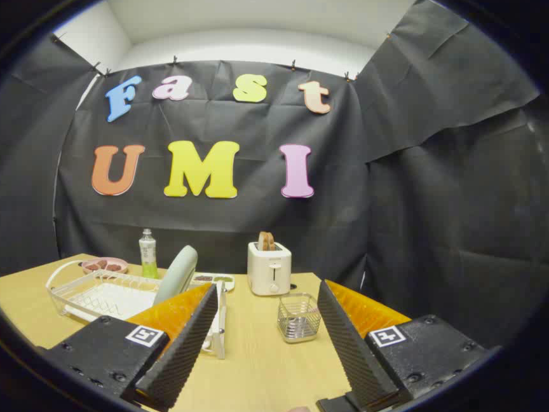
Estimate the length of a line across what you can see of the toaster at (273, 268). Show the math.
Actual size ≈ 13.3 cm
Endpoints: (247, 268), (290, 268)
Apparent size = 290 - 247 = 43 px
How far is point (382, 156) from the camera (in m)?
0.88
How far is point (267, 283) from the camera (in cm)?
58.3
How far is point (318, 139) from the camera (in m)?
0.97
